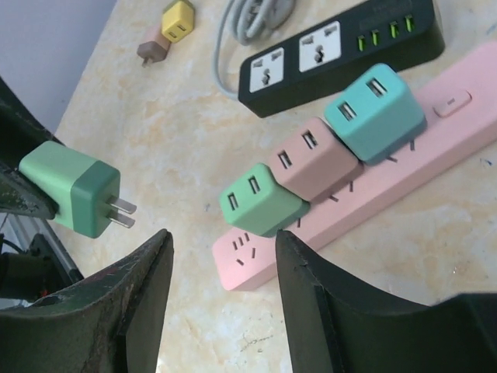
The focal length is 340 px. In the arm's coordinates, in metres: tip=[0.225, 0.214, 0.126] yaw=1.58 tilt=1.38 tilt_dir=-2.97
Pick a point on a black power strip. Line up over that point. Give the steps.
Black power strip: at (384, 31)
Spot straight below the gripper: (335, 275)
Gap right in the picture ≈ 0.073 m
Gap up in the picture ≈ 0.148 m
Picture right, in the arm's axes = (cos(yaw), sin(yaw)) = (cos(1.58), sin(1.58)) = (-0.009, 1.000)
Picture up, in the arm's axes = (-sin(yaw), cos(yaw)) = (-1.000, -0.009)
Move = gap right · picture right + gap up · picture up = 0.073 · (-0.009, 1.000) + 0.148 · (-1.000, -0.009) = (-0.149, 0.072) m
New position = tip + move = (0.225, 0.214) + (-0.149, 0.072) = (0.076, 0.286) m
Length of the move = √((-0.149)² + 0.072²) = 0.165 m
Already lined up (within 0.02 m)? 0.165 ≥ 0.02, so no
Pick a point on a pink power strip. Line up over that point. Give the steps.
Pink power strip: at (488, 95)
Spot straight below the gripper: (335, 275)
Gap right in the picture ≈ 0.112 m
Gap up in the picture ≈ 0.076 m
Picture right, in the arm's axes = (cos(yaw), sin(yaw)) = (cos(1.58), sin(1.58)) = (-0.009, 1.000)
Picture up, in the arm's axes = (-sin(yaw), cos(yaw)) = (-1.000, -0.009)
Move = gap right · picture right + gap up · picture up = 0.112 · (-0.009, 1.000) + 0.076 · (-1.000, -0.009) = (-0.077, 0.111) m
New position = tip + move = (0.225, 0.214) + (-0.077, 0.111) = (0.148, 0.325) m
Length of the move = √((-0.077)² + 0.111²) = 0.135 m
Already lined up (within 0.02 m)? 0.135 ≥ 0.02, so no
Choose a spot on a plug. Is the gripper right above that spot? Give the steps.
Plug: at (76, 179)
Spot straight below the gripper: (335, 275)
Gap right in the picture ≈ -0.063 m
Gap up in the picture ≈ 0.031 m
Picture right, in the arm's axes = (cos(yaw), sin(yaw)) = (cos(1.58), sin(1.58)) = (-0.009, 1.000)
Picture up, in the arm's axes = (-sin(yaw), cos(yaw)) = (-1.000, -0.009)
Move = gap right · picture right + gap up · picture up = -0.063 · (-0.009, 1.000) + 0.031 · (-1.000, -0.009) = (-0.030, -0.063) m
New position = tip + move = (0.225, 0.214) + (-0.030, -0.063) = (0.195, 0.151) m
Length of the move = √((-0.030)² + (-0.063)²) = 0.070 m
Lined up (within 0.02 m)? 0.070 ≥ 0.02, so no
